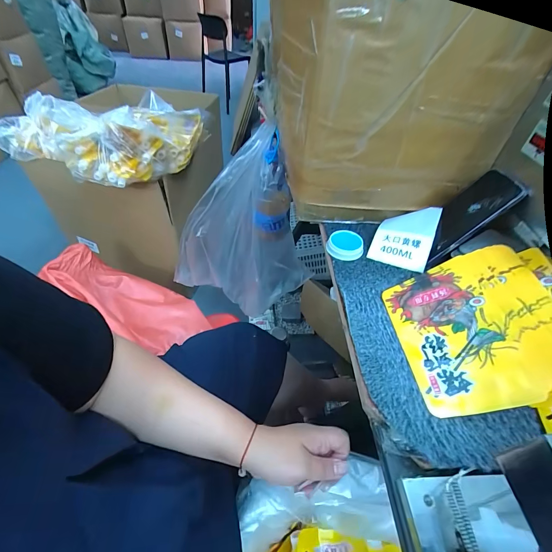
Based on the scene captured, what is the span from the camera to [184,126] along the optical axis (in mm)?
921

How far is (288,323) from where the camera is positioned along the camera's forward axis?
1183 mm

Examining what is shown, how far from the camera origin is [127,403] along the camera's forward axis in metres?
0.347

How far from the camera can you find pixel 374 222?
0.553 meters

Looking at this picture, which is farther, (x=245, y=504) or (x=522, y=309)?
(x=245, y=504)

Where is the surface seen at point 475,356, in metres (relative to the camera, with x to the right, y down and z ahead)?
(0.237, 0.096, 0.348)

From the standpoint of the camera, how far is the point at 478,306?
0.374 meters

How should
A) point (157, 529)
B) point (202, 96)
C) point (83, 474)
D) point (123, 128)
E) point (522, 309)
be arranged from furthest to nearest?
point (202, 96) → point (123, 128) → point (522, 309) → point (157, 529) → point (83, 474)

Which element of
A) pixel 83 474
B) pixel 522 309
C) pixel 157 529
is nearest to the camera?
pixel 83 474

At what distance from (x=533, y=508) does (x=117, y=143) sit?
0.953 metres

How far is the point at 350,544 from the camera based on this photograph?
0.392 metres

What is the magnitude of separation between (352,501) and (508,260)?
1.195 ft

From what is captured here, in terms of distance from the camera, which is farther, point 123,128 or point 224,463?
point 123,128

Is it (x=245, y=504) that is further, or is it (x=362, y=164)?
(x=362, y=164)

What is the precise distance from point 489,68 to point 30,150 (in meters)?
1.194

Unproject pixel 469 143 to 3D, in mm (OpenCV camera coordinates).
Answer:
(287, -198, 436)

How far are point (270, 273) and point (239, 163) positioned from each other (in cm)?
31.6

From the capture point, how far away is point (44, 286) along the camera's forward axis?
300 mm

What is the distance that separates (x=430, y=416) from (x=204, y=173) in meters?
1.298

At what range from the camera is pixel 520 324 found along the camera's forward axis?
346 mm

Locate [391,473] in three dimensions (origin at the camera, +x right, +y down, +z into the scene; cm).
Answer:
(12.1, 20.6, 30.5)

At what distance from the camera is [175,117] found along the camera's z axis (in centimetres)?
93.0

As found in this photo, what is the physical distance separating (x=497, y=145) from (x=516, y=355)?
308 millimetres
